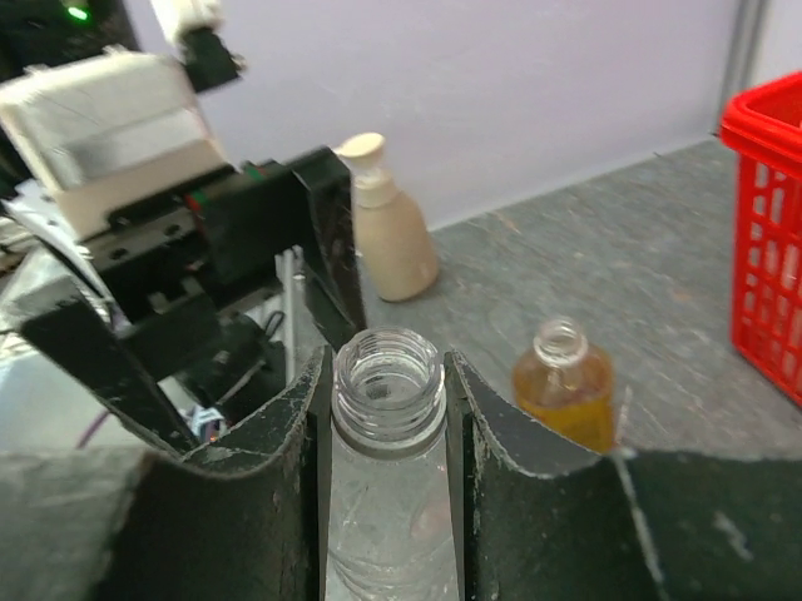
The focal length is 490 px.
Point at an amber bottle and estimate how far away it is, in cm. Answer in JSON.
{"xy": [564, 382], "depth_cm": 30.8}
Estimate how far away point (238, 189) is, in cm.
18.4
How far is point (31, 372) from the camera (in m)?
0.732
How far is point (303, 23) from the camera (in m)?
0.592
